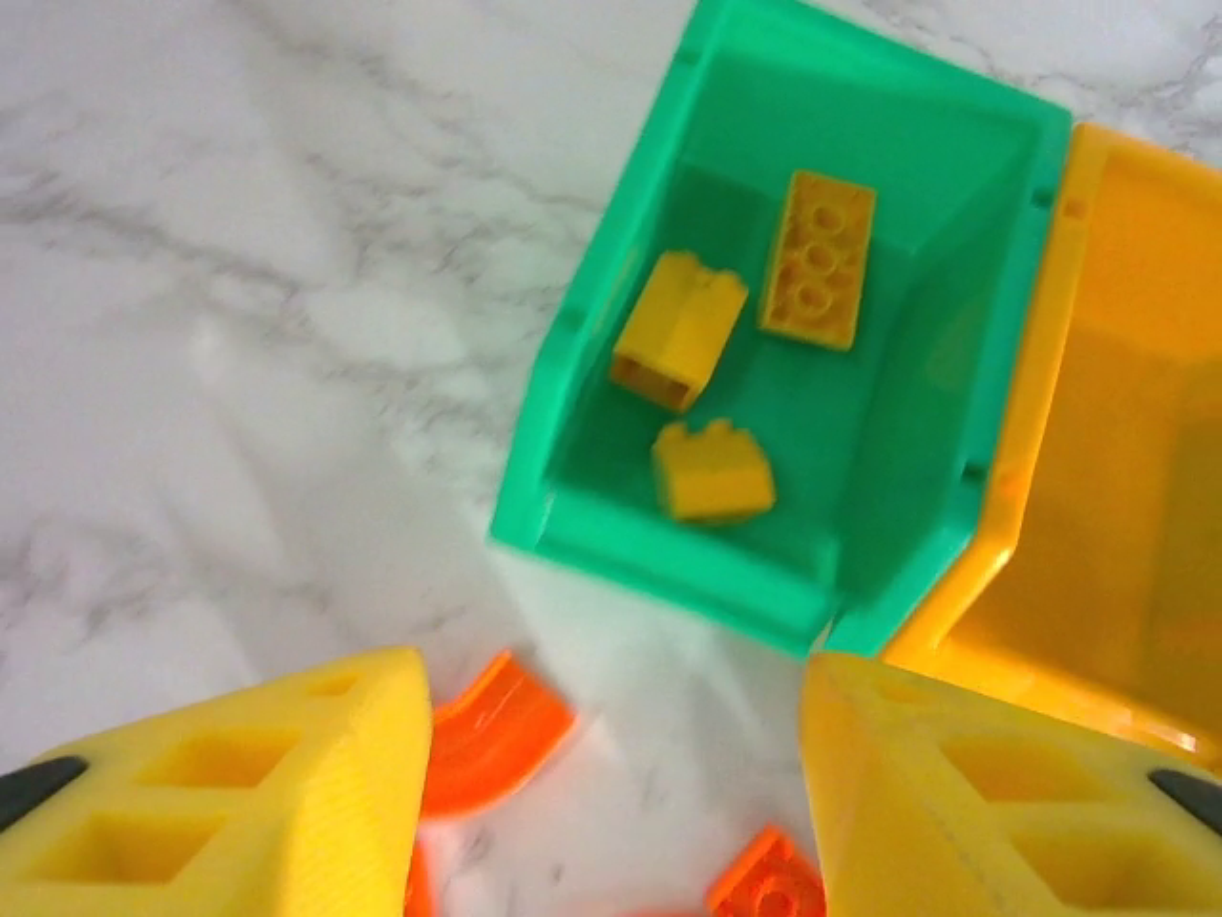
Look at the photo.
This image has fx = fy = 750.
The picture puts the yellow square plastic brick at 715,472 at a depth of 234 millimetres.
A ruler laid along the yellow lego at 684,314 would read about 49 millimetres.
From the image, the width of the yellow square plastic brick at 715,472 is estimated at 35 millimetres.
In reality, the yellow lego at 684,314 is 31 millimetres wide.
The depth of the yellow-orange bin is 266 millimetres.
